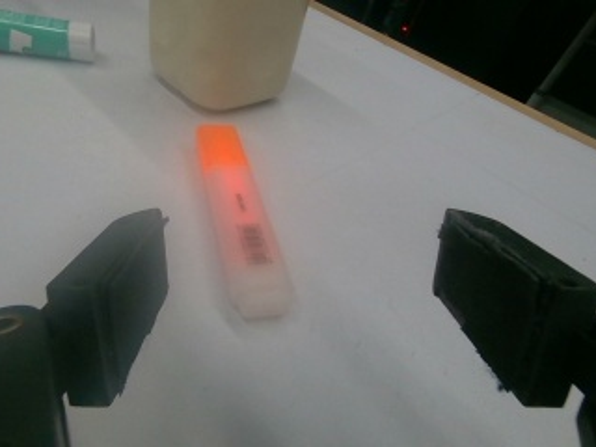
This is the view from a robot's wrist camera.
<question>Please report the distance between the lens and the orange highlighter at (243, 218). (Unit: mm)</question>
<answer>178 millimetres</answer>
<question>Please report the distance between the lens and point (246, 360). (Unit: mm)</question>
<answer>147 millimetres</answer>
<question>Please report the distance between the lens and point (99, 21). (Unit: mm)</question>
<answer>328 millimetres</answer>
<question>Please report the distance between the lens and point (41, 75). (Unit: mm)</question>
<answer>249 millimetres</answer>
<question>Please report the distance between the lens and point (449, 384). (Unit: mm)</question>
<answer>163 millimetres</answer>
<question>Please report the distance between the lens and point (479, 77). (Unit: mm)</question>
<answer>1580 millimetres</answer>
